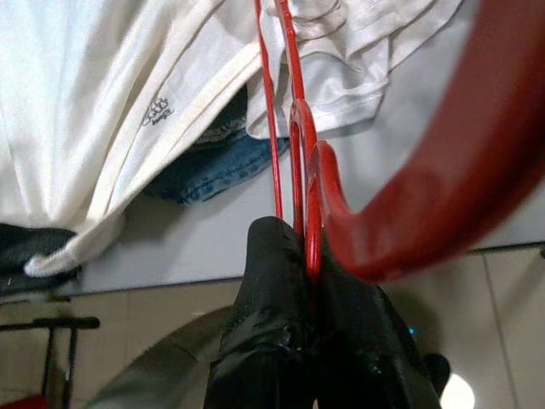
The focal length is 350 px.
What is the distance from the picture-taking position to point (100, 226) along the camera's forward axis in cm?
19.6

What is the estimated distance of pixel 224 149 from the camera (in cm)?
22.5

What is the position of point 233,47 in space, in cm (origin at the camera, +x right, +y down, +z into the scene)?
(-2.3, -8.7, 19.4)

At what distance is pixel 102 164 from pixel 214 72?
90 mm

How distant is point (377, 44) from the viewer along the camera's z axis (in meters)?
0.178

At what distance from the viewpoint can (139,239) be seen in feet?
0.812

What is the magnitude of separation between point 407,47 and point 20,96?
0.237 metres

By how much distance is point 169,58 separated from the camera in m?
0.203

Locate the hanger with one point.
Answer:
(301, 129)

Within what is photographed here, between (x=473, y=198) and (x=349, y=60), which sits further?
(x=349, y=60)

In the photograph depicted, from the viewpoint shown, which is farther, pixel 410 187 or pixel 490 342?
pixel 490 342

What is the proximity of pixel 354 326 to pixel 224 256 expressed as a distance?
0.513 ft

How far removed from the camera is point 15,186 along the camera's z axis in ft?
0.713

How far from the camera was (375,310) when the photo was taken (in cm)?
6.7

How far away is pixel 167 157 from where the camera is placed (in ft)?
0.662

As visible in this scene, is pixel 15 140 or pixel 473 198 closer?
pixel 473 198

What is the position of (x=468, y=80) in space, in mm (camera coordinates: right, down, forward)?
(36, -22, 63)

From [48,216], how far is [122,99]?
85 millimetres
